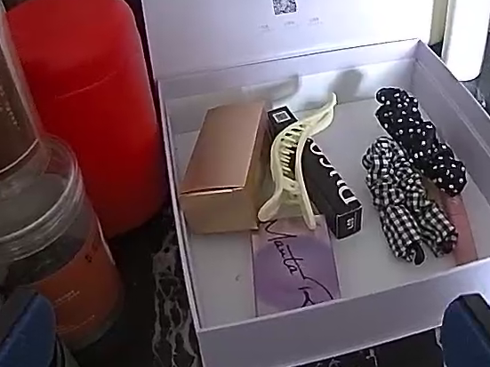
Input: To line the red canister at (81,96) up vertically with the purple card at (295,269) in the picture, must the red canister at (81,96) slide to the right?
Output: yes
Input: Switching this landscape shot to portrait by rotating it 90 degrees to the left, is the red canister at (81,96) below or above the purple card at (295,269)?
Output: below
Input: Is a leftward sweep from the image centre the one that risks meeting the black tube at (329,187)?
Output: no
